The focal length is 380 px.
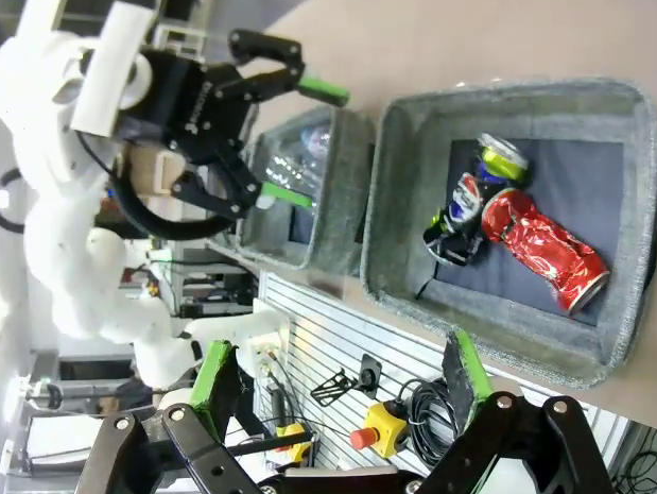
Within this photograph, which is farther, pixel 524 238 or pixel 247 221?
pixel 247 221

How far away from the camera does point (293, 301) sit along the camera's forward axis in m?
1.027

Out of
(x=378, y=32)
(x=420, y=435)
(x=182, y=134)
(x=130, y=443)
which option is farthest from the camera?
(x=420, y=435)

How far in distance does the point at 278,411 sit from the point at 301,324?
0.903ft

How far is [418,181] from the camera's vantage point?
0.448 m

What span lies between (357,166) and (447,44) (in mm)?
198

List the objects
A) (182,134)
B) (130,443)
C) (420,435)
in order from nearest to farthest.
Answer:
(130,443) < (182,134) < (420,435)

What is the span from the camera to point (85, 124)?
0.181 metres

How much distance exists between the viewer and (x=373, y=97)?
542 millimetres

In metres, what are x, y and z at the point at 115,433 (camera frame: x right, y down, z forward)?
(-0.058, 0.051, 0.085)

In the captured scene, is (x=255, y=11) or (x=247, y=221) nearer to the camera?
(x=247, y=221)

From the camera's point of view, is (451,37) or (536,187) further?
(451,37)

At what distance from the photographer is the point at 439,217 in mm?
383

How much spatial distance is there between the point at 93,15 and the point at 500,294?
5102mm

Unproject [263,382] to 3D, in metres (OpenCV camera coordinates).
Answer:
(-0.192, 0.401, 1.081)

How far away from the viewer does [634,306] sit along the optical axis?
206mm

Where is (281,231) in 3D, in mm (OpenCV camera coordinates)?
(-88, -30, 724)

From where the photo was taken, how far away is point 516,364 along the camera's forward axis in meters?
0.268

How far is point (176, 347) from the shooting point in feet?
2.994

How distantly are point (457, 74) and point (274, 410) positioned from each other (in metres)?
0.948

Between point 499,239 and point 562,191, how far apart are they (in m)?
0.077

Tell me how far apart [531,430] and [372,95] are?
53.5cm

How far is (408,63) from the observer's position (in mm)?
480
